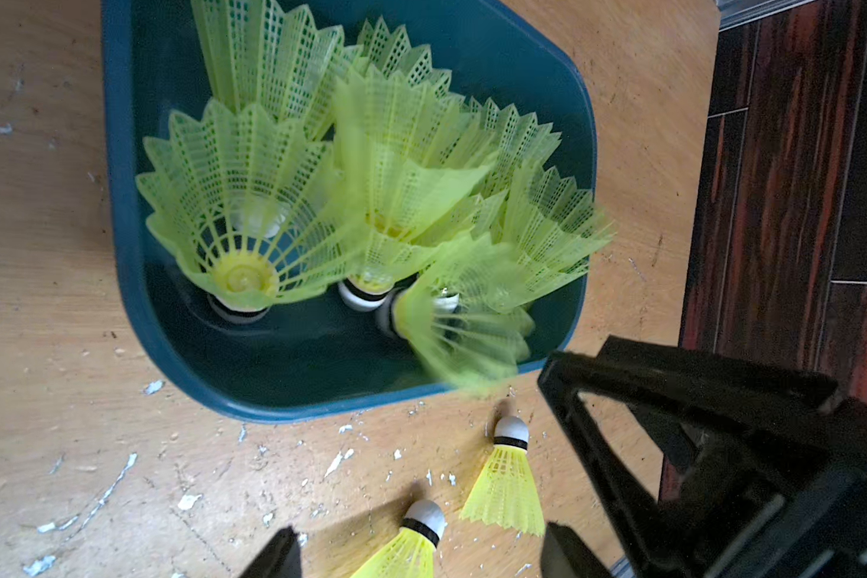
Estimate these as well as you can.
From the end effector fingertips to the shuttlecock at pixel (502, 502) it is twenty-one centimetres.
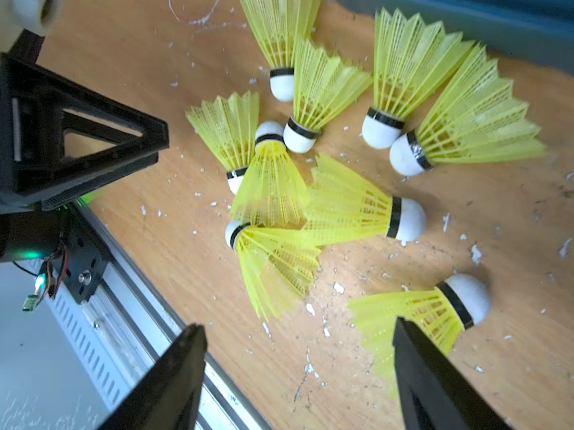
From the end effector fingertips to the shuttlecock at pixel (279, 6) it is twenty-two centimetres.
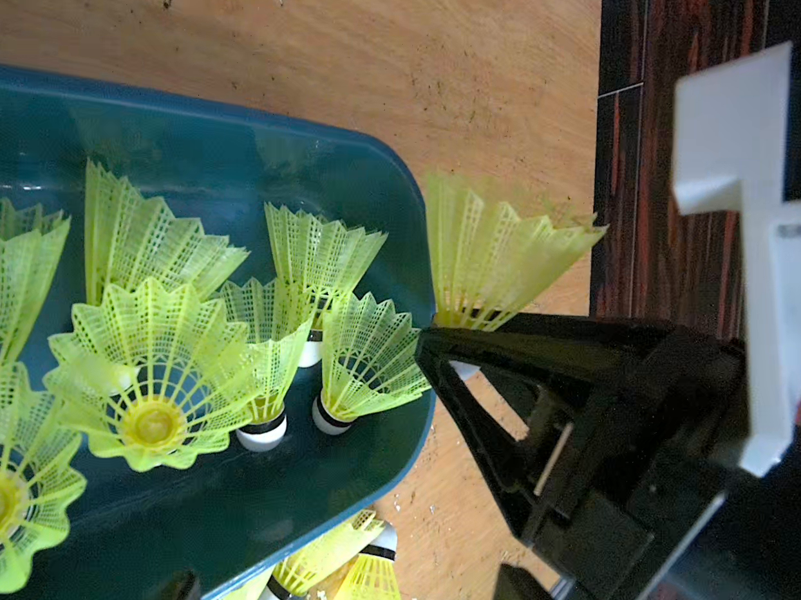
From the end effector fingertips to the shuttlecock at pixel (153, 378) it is twelve centimetres.
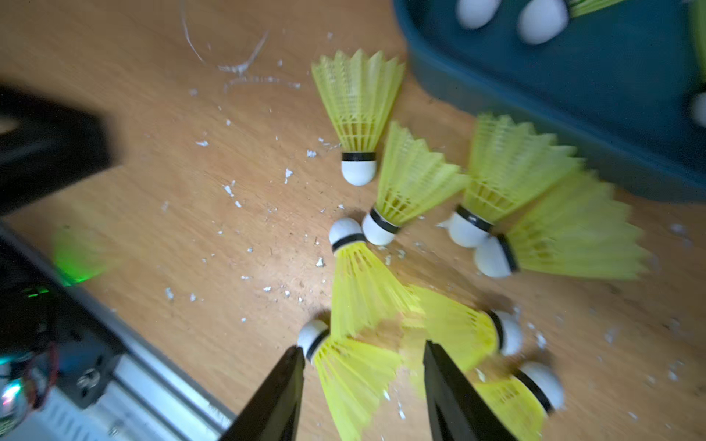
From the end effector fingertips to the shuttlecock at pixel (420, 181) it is eleven centimetres.
